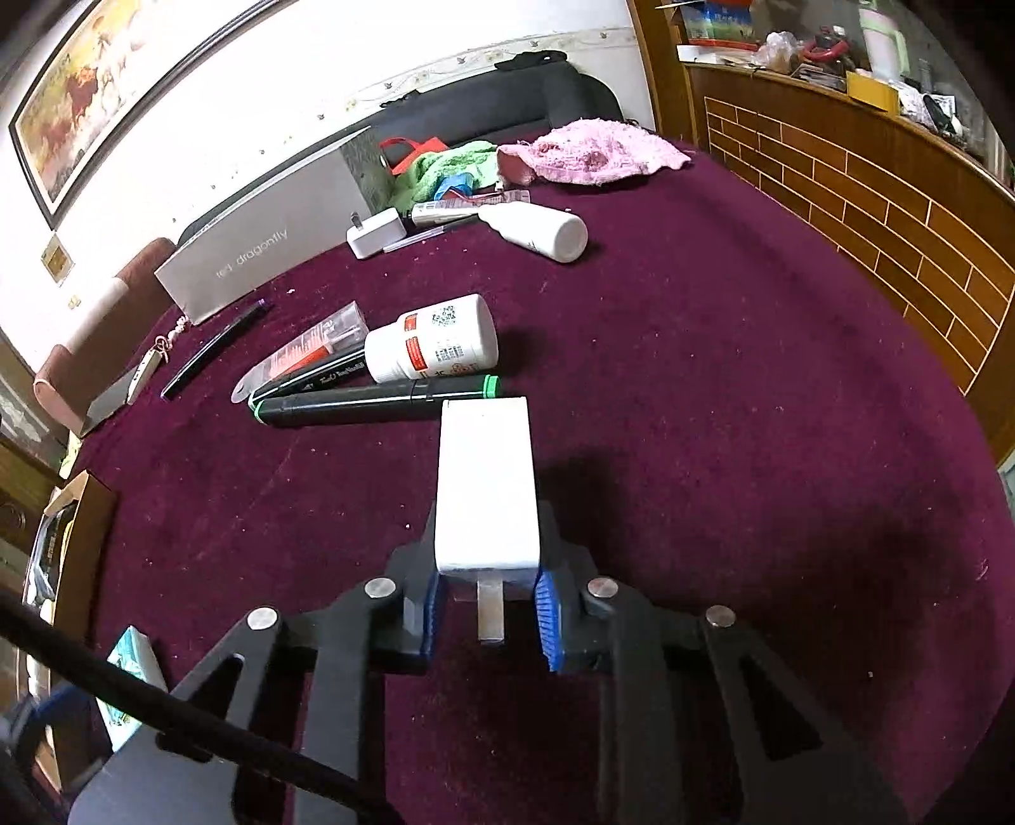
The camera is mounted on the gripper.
Which way in the image should the plastic packet at (304, 349) be dragged so it ends up nearer the white charger plug at (485, 487), left or right? right
If this photo were rotated 90 degrees clockwise, would the plastic packet at (304, 349) be below or above the white charger plug at (485, 487)? above
Which of the white pill bottle at (433, 339) or the white charger plug at (485, 487) leaves more empty space between itself and the bottom of the image? the white pill bottle
If you covered the half of the photo that does show the grey box at (255, 254), which half would stay visible, right or left? right
